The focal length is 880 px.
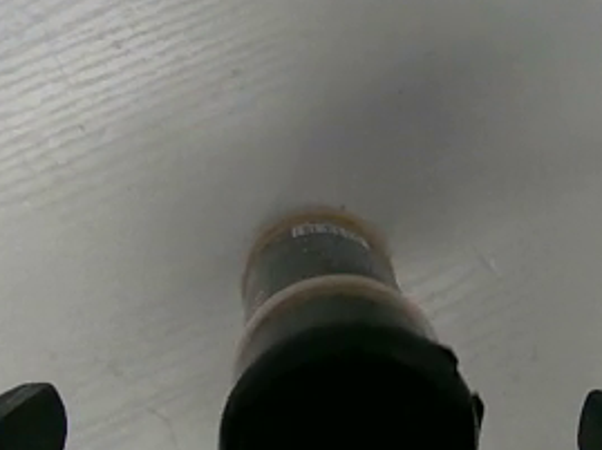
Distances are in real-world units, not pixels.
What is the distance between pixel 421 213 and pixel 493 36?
4.7cm

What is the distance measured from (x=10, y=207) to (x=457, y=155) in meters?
0.113

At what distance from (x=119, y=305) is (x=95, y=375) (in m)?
0.021

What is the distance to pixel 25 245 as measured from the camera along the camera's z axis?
22.5 cm

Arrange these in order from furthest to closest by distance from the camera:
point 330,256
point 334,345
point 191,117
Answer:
point 191,117 > point 330,256 > point 334,345

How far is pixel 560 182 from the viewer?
8.90 inches

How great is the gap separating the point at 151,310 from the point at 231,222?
31 mm

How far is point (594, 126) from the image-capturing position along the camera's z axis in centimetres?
22.3

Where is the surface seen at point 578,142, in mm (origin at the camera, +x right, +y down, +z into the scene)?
(72, -21, 224)

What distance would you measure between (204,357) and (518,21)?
0.117 m

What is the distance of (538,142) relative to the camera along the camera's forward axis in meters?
0.224

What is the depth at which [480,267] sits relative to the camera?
0.230 m

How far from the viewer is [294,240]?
0.210m

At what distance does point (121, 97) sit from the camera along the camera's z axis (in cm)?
21.8

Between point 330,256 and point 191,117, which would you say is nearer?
point 330,256

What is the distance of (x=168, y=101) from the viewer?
21.9 cm

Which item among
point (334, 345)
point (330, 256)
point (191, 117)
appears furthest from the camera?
point (191, 117)

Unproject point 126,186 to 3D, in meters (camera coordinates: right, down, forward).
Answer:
(-0.043, -0.009, 0.223)

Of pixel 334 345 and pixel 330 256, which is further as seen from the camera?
pixel 330 256

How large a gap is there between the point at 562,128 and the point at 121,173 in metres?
0.112

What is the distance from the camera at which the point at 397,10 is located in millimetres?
216

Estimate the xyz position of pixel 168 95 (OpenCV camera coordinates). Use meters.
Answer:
(-0.032, -0.031, 0.218)
